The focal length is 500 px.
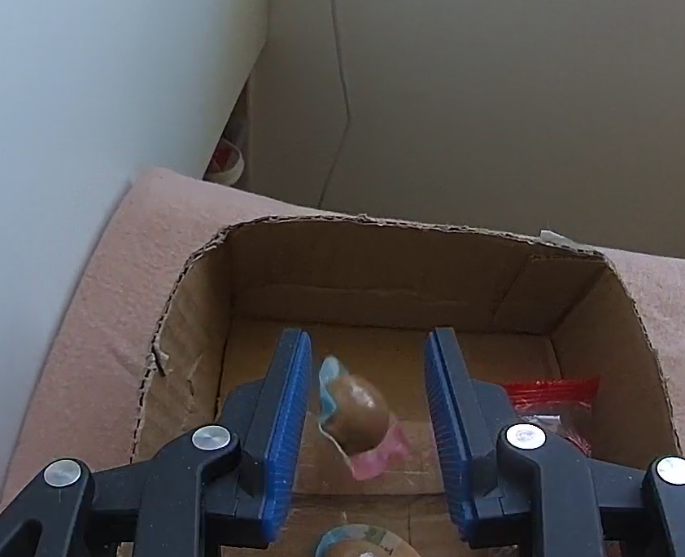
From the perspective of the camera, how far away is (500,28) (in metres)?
0.53

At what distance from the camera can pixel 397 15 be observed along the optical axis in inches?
20.88

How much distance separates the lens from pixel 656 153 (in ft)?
2.11

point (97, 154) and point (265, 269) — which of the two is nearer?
point (265, 269)

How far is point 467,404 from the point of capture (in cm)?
8.9

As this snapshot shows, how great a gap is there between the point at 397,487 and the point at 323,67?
1.778 feet

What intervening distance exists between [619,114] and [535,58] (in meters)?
0.16

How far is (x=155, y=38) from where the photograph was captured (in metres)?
0.26

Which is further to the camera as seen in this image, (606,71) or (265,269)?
(606,71)

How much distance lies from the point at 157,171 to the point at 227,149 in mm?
367

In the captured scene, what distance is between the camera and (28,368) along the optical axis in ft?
0.61

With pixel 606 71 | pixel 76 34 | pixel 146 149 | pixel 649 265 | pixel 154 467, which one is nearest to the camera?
pixel 154 467

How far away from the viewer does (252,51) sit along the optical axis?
523mm

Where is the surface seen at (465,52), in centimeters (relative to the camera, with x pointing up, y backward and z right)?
(27.5, -55.8, 15.1)

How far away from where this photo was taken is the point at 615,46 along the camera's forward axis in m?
0.52

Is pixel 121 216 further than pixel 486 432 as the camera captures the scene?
Yes

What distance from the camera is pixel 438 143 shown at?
2.195ft

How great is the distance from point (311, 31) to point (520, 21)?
25.6cm

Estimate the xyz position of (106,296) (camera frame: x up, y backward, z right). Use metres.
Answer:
(-0.011, -0.216, -0.110)

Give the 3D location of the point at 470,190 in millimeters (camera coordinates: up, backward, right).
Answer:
(131, -731, 193)

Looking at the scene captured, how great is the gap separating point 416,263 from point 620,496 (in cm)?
13.7

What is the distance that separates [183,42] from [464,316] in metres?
0.26

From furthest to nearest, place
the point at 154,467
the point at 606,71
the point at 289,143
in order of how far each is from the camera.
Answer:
the point at 289,143, the point at 606,71, the point at 154,467
